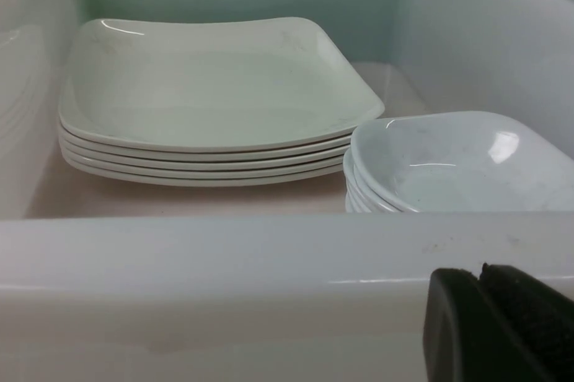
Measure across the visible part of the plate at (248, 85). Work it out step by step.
Real span ≈ 22.3 cm
Opposite edges: (63, 87), (366, 84)
Span in pixels = √((366 - 63)² + (87 - 84)²) = 303 px
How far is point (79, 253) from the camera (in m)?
0.132
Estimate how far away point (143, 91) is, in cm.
44.7
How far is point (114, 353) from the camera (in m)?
0.133
